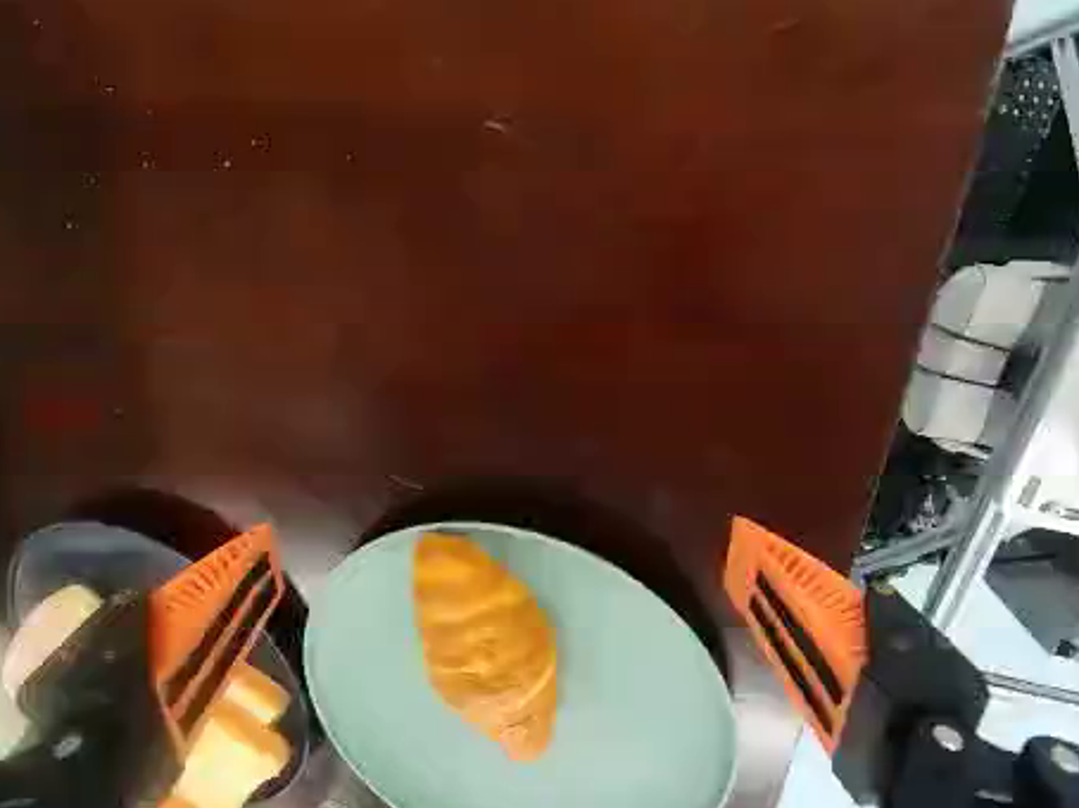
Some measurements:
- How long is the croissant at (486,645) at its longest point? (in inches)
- About 3.8 in
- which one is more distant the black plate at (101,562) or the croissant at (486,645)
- The black plate
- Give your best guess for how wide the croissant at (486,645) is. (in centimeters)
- About 6.7 cm
